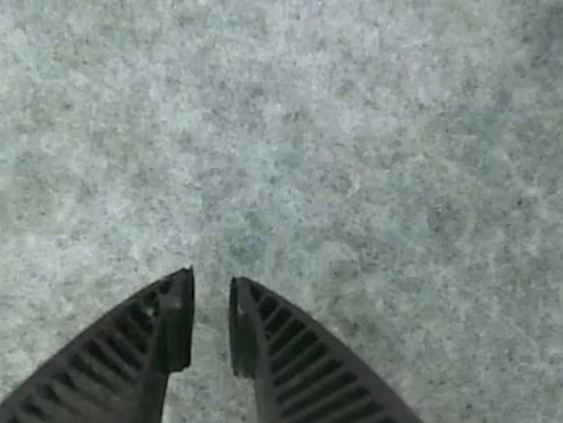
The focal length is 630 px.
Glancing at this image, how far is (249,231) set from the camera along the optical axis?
137 mm

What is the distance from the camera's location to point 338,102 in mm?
141

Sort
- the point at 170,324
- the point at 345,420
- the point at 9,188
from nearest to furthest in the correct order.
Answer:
the point at 345,420 → the point at 170,324 → the point at 9,188

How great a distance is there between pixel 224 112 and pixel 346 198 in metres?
0.03

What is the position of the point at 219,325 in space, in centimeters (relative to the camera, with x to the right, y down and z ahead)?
(-1.3, 2.4, 13.4)

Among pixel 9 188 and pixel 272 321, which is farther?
pixel 9 188

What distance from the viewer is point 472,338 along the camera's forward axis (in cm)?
13.9

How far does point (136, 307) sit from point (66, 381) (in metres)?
0.02

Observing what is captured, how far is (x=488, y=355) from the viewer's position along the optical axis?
5.46 inches

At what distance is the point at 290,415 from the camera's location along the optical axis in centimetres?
9.1

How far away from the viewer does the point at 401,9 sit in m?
0.14

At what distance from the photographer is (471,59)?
0.14 metres

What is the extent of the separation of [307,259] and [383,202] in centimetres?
2.1

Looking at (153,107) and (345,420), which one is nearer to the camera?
(345,420)

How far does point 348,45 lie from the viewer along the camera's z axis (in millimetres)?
143

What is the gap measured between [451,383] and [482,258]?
2.8 centimetres

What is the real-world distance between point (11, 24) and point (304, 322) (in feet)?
0.30

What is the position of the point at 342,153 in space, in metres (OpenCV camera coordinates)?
(0.014, -0.013, 0.140)

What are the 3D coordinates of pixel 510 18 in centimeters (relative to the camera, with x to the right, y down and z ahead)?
(5.3, -4.5, 14.7)

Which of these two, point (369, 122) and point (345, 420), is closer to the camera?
point (345, 420)

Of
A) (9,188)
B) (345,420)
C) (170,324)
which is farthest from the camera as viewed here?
(9,188)

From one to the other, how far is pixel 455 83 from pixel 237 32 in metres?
0.05

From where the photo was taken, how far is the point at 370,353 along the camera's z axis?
0.14 metres
